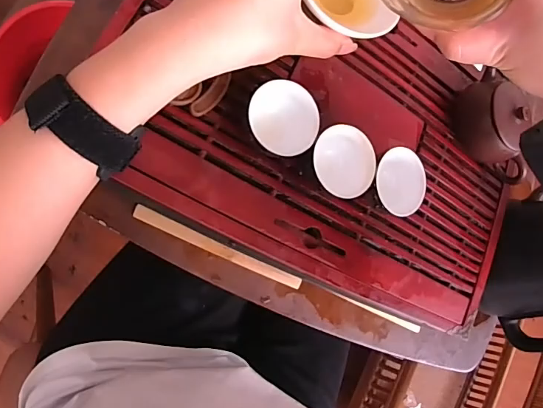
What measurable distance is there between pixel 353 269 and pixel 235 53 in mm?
218

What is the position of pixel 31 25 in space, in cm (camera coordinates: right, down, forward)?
(-34.6, -25.1, 55.0)

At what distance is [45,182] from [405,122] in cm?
31.5

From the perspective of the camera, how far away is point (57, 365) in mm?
411

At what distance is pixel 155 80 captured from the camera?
206mm

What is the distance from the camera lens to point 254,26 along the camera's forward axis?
0.22 metres

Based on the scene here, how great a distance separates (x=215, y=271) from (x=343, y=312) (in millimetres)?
134

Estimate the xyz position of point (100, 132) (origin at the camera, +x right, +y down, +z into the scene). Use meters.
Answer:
(-0.081, -0.033, 0.203)

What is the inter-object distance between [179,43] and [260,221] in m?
0.17

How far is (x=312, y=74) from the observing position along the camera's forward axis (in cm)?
36.5

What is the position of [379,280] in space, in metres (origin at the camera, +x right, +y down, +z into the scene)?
(0.093, 0.067, 0.383)

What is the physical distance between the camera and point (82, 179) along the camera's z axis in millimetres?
212

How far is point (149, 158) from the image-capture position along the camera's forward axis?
30.8 centimetres

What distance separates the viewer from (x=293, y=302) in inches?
16.07

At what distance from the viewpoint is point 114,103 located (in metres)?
0.20

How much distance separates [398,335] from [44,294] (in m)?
0.66

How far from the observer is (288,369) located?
1.671 feet
